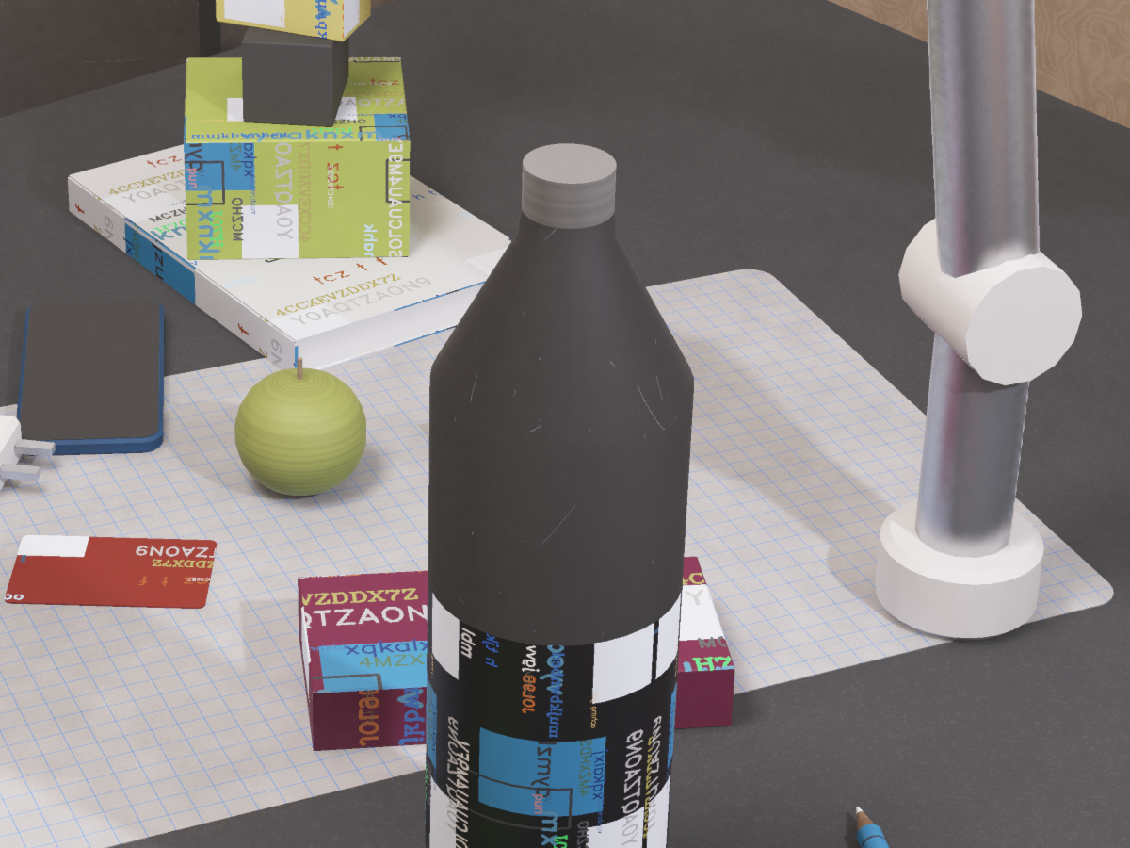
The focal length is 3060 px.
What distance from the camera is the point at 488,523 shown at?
1.003 metres

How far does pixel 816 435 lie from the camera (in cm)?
145.4

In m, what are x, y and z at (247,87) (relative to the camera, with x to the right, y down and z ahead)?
(-0.158, -0.167, 1.523)

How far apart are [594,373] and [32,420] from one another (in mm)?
516

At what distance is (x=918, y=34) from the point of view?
315.2 cm

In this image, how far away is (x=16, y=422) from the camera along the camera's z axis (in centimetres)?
140.0

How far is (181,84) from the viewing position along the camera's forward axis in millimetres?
1787

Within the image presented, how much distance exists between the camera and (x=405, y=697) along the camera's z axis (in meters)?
1.216

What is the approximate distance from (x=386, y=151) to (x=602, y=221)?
0.560m

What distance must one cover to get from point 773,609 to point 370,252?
0.340 metres

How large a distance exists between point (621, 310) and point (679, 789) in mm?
289

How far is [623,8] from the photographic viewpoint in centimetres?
190.7

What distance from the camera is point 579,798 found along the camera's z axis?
41.40 inches

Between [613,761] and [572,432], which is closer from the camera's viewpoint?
[572,432]

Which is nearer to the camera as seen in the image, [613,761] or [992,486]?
[613,761]

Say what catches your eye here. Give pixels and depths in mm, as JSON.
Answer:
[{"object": "bottle", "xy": [556, 536], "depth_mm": 997}, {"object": "box", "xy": [297, 171], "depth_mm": 1525}]

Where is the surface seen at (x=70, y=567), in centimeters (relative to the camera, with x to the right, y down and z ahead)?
(-21.5, 6.2, 133.3)

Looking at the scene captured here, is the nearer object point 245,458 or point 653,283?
point 245,458
